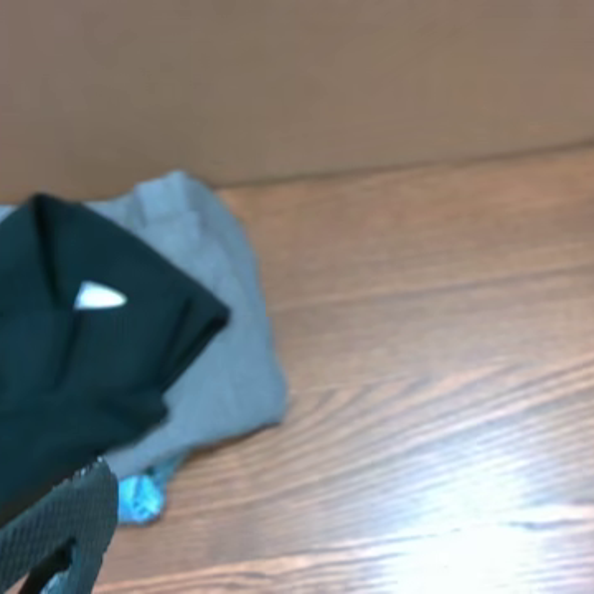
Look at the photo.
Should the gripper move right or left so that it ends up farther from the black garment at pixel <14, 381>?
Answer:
right
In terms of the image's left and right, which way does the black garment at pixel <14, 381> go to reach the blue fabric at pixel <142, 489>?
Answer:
right
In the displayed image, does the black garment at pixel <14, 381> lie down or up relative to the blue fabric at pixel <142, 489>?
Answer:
up
